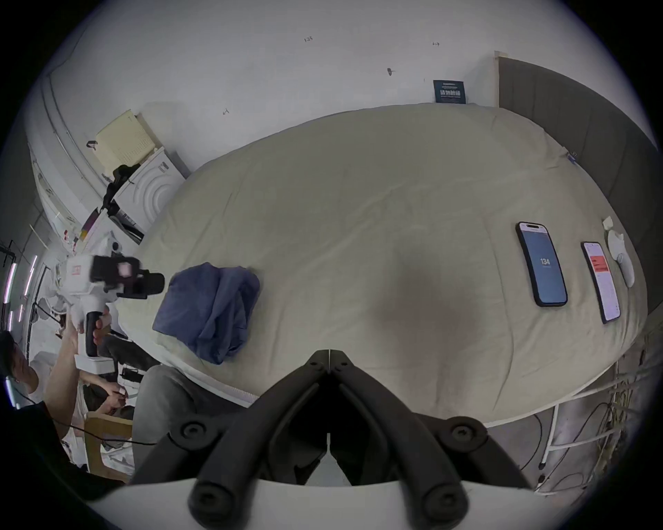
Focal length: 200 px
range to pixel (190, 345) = 24.6 cm
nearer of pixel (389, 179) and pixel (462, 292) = Pixel (462, 292)
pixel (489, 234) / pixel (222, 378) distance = 49.7 cm
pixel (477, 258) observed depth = 23.5 cm
